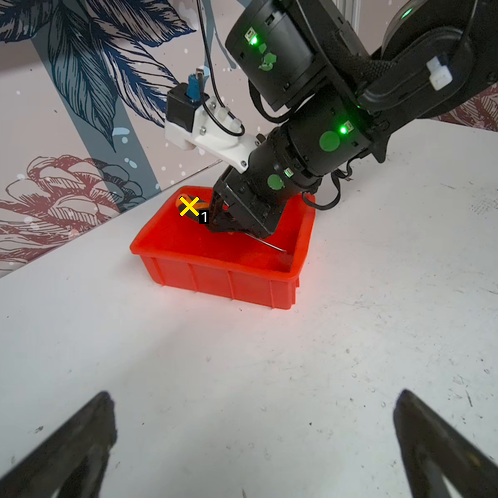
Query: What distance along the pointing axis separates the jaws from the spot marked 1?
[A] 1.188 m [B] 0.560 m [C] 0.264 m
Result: C
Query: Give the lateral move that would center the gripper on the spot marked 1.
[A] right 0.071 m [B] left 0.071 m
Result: B
